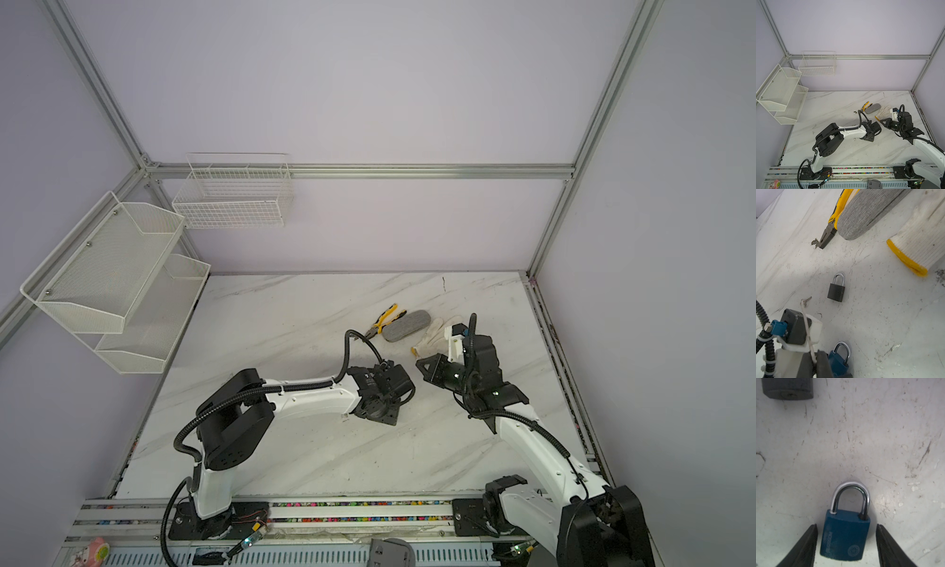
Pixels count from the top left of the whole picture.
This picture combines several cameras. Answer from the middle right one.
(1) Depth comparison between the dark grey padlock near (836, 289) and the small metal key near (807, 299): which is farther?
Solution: The small metal key
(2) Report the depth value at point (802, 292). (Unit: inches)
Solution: Approx. 13.3 inches
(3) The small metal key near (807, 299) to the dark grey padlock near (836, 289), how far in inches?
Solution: Approx. 3.7 inches
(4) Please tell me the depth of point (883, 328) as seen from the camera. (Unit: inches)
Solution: Approx. 8.9 inches
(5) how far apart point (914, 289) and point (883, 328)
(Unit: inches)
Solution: Approx. 2.6 inches
